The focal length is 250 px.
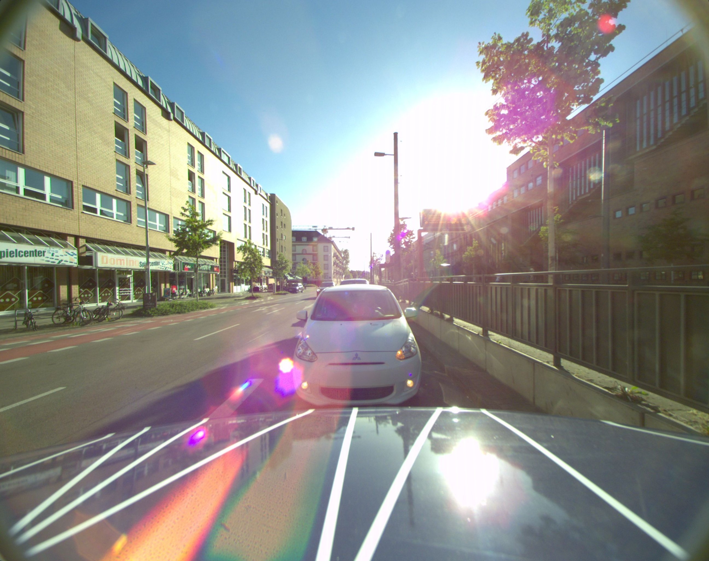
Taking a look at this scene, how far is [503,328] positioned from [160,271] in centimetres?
2790

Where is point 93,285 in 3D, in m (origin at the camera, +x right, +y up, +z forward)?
(-18.21, -0.12, 17.28)

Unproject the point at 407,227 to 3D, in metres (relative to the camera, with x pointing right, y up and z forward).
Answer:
(3.75, 3.98, 17.93)

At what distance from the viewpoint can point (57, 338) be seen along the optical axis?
8848mm

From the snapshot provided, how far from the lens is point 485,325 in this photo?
3.79 meters

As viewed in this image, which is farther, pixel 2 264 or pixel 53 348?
pixel 2 264

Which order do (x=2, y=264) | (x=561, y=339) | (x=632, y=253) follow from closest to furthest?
(x=561, y=339), (x=2, y=264), (x=632, y=253)

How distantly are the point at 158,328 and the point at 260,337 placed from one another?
5658mm

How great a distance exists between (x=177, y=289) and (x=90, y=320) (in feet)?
50.8

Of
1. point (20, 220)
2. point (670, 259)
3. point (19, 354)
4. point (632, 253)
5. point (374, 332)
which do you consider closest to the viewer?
point (374, 332)

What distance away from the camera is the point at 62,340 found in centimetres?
845

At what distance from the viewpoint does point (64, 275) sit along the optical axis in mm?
15385

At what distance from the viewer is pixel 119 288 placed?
19.2 m

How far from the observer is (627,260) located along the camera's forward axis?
2488 cm

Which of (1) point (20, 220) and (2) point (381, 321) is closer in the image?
(2) point (381, 321)

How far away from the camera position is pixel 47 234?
14745 mm

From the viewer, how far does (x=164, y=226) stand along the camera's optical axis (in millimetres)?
23037

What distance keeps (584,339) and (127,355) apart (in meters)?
8.90

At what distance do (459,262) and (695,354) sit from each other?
61920mm

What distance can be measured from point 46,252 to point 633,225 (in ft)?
149

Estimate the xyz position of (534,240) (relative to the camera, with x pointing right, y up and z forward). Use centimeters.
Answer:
(2934, 710, 4100)

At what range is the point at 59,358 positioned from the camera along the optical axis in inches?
248

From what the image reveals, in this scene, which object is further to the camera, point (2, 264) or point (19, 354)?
point (2, 264)
